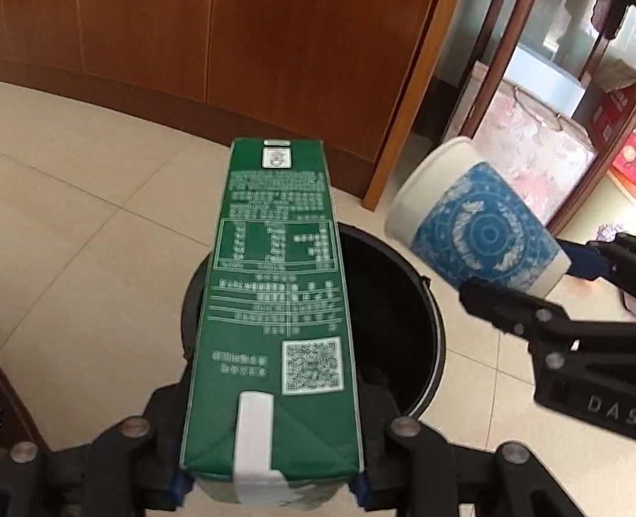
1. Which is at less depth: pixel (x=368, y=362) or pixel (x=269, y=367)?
Pixel (x=269, y=367).
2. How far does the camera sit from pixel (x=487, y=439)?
0.543 m.
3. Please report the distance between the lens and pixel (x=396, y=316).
0.412 m.
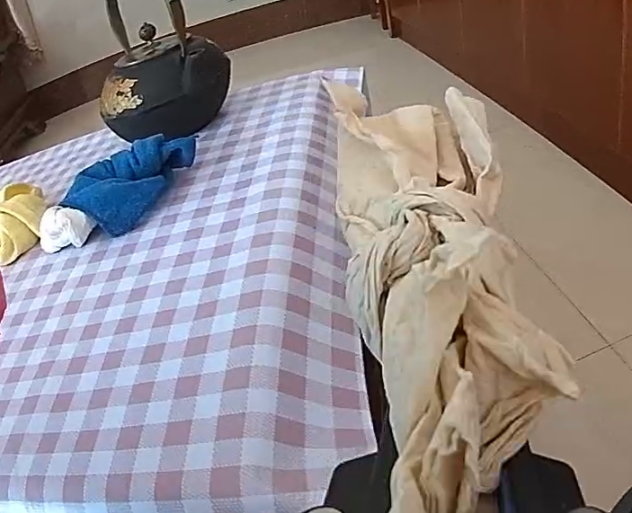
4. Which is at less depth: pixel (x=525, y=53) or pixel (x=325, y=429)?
Pixel (x=325, y=429).
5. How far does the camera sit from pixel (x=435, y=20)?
1.741 m.
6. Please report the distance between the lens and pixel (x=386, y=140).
0.155 m.
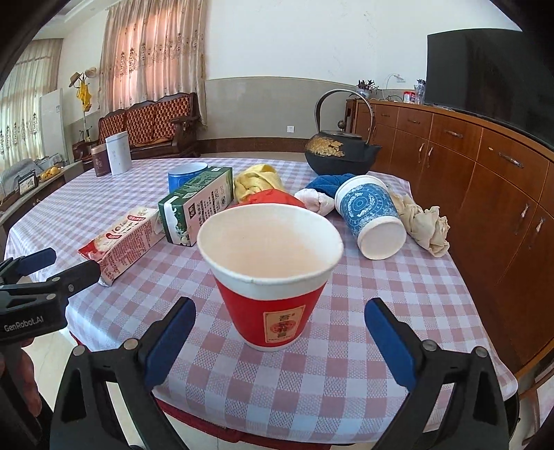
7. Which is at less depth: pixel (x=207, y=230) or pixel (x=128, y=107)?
Pixel (x=207, y=230).
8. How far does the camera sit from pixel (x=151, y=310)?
0.151 m.
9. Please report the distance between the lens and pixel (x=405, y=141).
1.124 m.
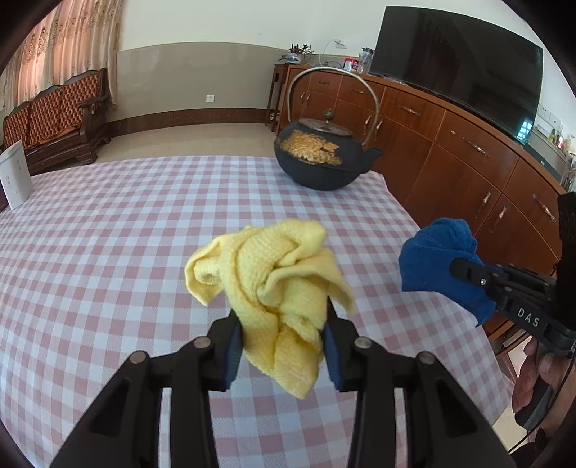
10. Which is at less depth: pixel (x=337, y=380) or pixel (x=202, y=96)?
Pixel (x=337, y=380).
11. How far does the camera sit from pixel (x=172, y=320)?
0.164 m.
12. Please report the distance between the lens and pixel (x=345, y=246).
0.263 m.
